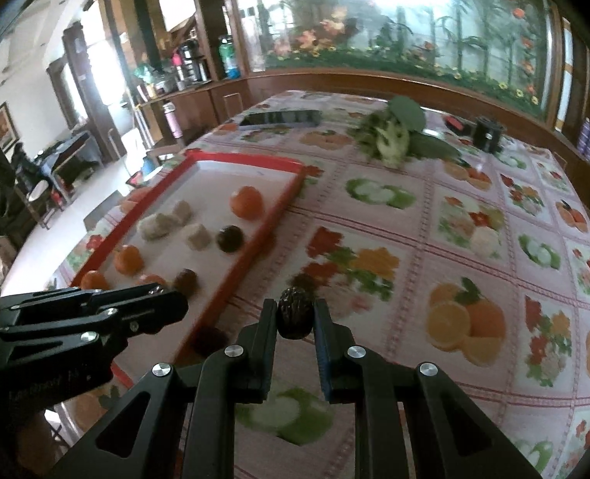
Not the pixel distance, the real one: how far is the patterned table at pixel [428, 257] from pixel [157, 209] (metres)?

0.344

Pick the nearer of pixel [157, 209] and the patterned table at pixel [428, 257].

patterned table at pixel [428, 257]

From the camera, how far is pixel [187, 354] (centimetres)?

14.9

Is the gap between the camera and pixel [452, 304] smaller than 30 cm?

yes

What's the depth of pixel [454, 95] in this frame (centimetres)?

77.2

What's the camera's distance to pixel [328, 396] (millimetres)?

65

